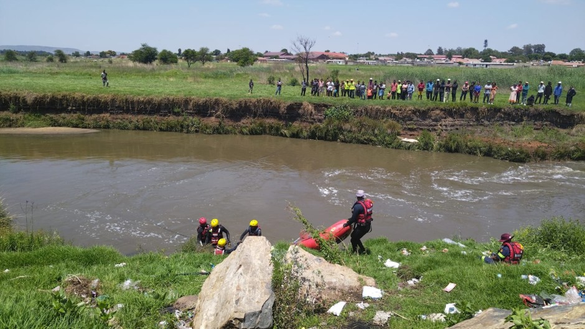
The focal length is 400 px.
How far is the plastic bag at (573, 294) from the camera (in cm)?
595.7
